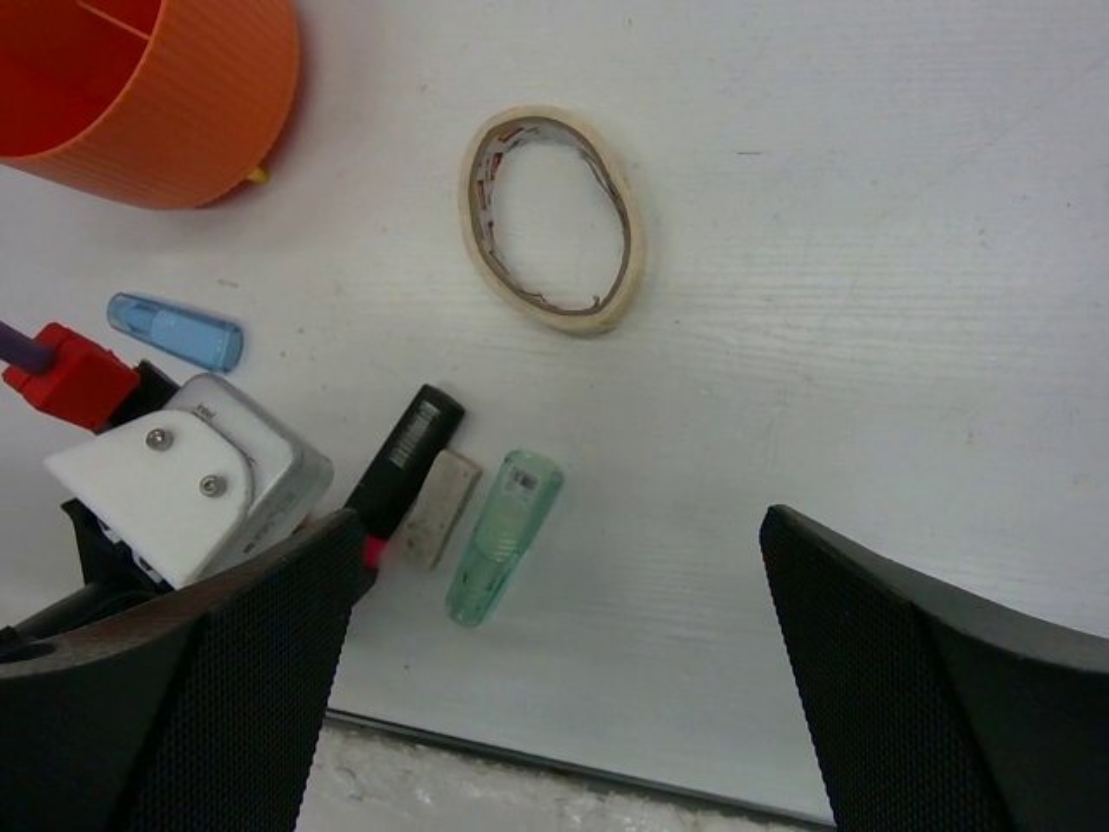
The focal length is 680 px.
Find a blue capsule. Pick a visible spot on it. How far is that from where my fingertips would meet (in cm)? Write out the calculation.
Where the fingertips would meet: pixel (561, 508), depth ≈ 14.9 cm
Blue capsule: pixel (175, 331), depth ≈ 34.9 cm
Ahead = object depth − fingertip depth = 34.9 − 14.9 = 20.0 cm
Right of the fingertips ≈ -20.1 cm
Down from the fingertips ≈ -6.7 cm
Straight-line distance = √(ahead² + right² + down²) = √(20.0² + (-20.1)² + (-6.7)²) = 29.1 cm
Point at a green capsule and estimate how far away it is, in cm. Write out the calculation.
Pixel: (499, 539)
Opposite edges: (457, 623), (541, 456)
Apparent size = √((541 − 457)² + (623 − 456)²) = 187 px
Physical size ≈ 8.6 cm
Distance from the camera = focal length × physical size ÷ apparent size = 680 × 8.6 ÷ 187 = 31.3 cm
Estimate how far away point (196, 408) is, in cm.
17.2
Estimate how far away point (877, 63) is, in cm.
27.4
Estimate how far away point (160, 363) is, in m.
0.368
